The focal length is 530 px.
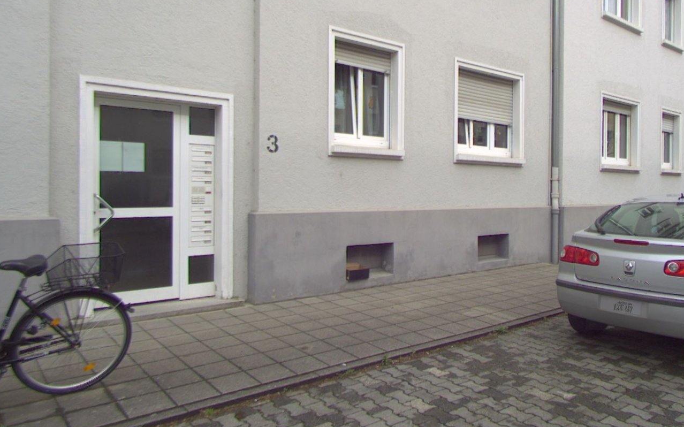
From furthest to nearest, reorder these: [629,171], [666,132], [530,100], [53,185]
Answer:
[666,132] > [629,171] > [530,100] > [53,185]

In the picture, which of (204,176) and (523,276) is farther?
(523,276)

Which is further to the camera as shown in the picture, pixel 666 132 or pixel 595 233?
pixel 666 132

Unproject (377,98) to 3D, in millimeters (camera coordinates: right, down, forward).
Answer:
(534, -1660, 7864)

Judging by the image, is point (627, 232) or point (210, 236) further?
point (210, 236)

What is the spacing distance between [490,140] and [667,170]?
249 inches

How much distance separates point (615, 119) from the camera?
11.3 m

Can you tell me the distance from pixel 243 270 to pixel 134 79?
2311 millimetres

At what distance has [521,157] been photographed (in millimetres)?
9115

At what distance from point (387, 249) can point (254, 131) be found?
253cm

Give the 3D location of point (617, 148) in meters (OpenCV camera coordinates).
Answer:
(6.17, -1.39, 11.32)

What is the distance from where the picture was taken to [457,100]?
8228 millimetres

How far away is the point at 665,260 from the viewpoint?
4122 millimetres

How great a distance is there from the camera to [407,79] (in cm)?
758

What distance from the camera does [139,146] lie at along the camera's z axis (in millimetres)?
5865

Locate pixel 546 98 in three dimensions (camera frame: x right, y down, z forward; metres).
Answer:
(3.84, -2.07, 9.60)

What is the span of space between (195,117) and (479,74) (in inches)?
193

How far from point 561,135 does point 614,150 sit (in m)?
2.45

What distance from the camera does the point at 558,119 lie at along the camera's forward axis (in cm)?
964

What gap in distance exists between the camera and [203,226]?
6338mm

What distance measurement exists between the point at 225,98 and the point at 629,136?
9.85 metres

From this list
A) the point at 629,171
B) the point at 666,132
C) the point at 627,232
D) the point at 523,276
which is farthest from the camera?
the point at 666,132

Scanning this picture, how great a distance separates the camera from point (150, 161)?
5934 mm
